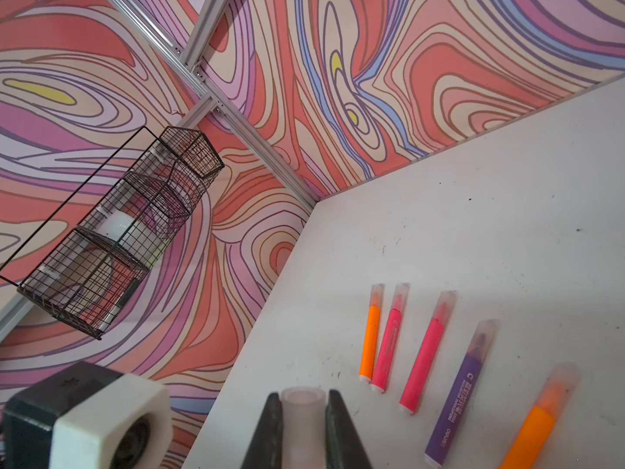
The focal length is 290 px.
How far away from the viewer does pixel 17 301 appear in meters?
0.45

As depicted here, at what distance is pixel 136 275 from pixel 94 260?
0.256 feet

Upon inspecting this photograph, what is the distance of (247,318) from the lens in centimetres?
72.0

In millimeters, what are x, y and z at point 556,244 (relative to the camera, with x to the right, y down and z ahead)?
(254, 10, 314)

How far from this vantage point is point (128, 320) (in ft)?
1.86

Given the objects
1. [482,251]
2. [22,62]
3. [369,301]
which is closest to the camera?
[482,251]

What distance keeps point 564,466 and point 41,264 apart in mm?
697

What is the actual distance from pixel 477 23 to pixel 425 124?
16.5 cm

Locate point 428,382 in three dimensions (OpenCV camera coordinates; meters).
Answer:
(0.123, 0.149, 0.315)

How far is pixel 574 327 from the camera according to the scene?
26.0cm

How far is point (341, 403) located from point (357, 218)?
55.3 centimetres

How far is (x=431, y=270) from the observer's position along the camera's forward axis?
1.332 feet

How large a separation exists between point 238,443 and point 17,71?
721 millimetres

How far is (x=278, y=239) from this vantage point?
81.0 cm

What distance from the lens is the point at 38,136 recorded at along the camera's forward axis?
519 millimetres

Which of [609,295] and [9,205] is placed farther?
[9,205]

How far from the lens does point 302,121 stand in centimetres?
70.8

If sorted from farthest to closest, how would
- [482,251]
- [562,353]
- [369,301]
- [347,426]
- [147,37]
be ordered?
[147,37] > [369,301] > [482,251] > [562,353] > [347,426]

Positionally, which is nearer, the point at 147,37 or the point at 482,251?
the point at 482,251

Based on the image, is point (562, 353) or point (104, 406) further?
point (562, 353)

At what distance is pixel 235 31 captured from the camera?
611 millimetres

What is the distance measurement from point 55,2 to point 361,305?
0.80 m

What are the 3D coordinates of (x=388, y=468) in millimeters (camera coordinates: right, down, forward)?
(74, 217, 288)
